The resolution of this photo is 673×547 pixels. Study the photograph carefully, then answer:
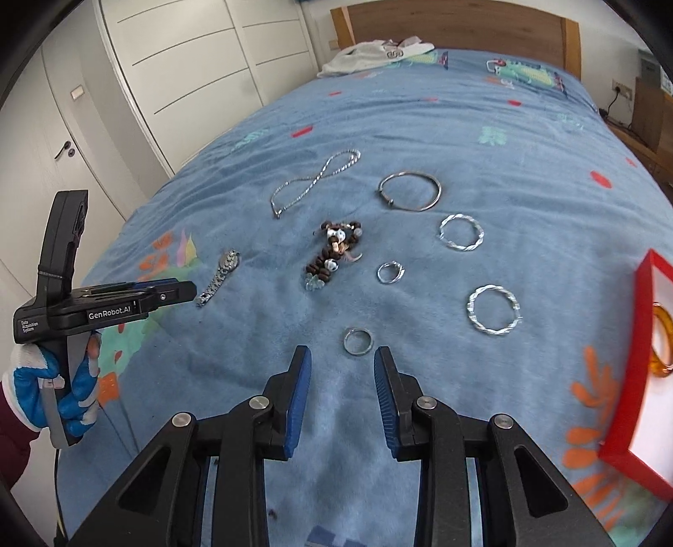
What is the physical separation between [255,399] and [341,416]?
9.1cm

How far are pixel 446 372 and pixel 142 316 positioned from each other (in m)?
0.208

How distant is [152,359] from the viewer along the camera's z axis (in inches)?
8.56

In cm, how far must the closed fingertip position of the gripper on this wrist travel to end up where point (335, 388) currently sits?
4.5

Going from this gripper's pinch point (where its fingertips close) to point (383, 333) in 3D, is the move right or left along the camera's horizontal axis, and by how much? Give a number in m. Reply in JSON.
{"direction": "right", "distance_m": 0.027}

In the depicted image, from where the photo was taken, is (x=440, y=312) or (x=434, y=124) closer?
(x=440, y=312)

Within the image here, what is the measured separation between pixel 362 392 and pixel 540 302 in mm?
147

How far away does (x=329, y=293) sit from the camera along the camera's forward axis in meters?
0.208

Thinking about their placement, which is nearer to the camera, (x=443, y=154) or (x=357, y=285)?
(x=357, y=285)

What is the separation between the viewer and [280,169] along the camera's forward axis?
35.2cm

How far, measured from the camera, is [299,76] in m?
1.358

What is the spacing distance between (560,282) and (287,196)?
0.308m

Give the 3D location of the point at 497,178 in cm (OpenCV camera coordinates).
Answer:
(18.2, -12.8, 24.7)

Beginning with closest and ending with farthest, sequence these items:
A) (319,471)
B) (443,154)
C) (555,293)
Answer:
(319,471) → (555,293) → (443,154)

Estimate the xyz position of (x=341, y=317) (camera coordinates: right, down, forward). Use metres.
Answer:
(0.000, 0.022, 0.192)

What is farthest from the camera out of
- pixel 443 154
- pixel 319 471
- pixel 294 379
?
pixel 443 154

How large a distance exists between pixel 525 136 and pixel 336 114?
38.9 cm

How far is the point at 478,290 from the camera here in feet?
0.570

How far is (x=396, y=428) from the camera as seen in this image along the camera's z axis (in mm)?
70

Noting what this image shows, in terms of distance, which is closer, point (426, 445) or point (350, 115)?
point (426, 445)

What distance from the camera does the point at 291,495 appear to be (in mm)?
124

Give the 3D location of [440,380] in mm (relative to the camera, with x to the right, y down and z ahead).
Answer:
(61, 58, 146)

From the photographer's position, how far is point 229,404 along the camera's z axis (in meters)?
0.173

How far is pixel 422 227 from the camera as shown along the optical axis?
0.728ft

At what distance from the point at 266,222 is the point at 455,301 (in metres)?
0.216

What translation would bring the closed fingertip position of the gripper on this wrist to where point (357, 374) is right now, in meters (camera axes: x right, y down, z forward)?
(0.009, 0.021, 0.034)

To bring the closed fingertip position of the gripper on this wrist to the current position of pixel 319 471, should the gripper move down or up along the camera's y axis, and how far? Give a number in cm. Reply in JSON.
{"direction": "down", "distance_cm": 7.8}
